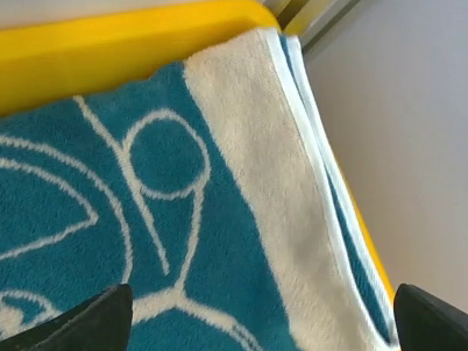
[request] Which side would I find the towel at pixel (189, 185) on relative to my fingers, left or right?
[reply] left
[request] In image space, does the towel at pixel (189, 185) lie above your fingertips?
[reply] yes
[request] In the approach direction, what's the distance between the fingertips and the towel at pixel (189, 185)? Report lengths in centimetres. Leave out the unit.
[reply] 9
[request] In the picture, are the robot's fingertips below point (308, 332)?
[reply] no
